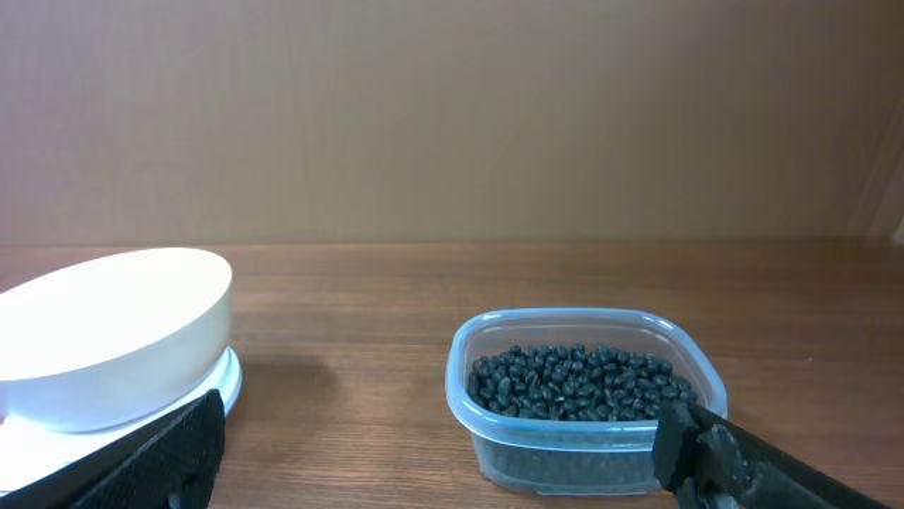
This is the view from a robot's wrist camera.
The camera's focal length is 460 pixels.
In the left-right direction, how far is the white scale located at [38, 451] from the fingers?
25.9 centimeters left or so.
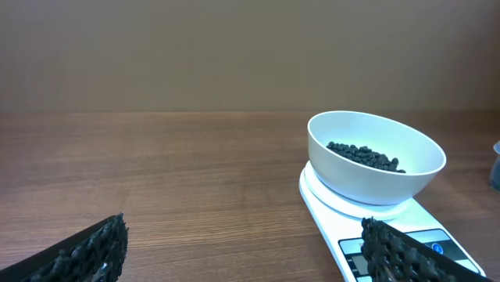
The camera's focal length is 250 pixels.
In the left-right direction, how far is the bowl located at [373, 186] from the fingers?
13.2 centimeters right or so.
